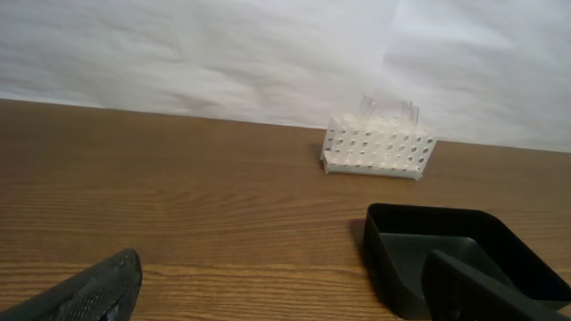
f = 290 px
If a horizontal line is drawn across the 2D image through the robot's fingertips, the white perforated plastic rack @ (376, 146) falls above it.
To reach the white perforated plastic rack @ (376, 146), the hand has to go right.
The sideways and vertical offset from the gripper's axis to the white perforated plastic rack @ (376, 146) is 136 millimetres to the right and 119 millimetres down.
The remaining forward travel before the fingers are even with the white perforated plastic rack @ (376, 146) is 379 millimetres.
